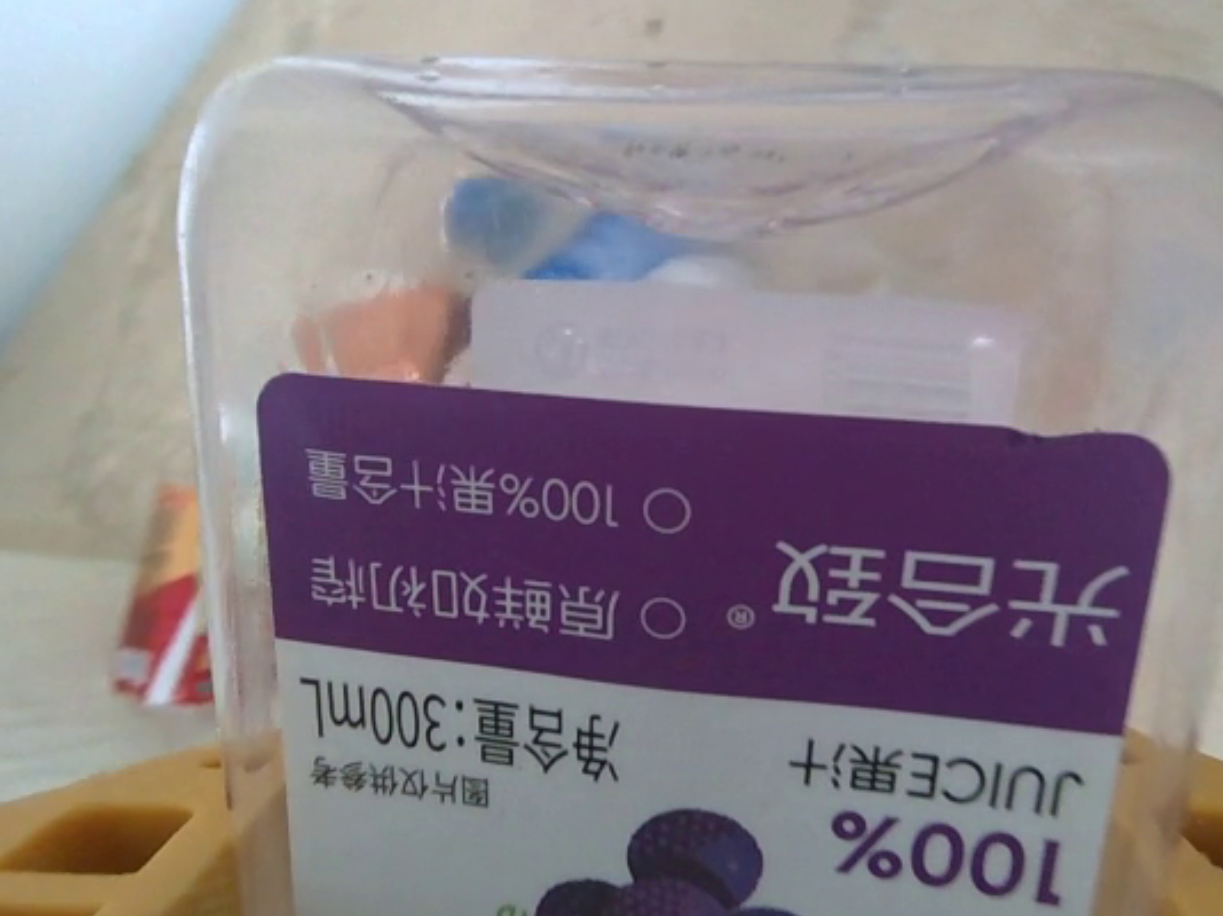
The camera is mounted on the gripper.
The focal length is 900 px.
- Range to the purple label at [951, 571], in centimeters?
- 5 cm
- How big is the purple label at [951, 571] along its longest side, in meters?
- 0.06 m
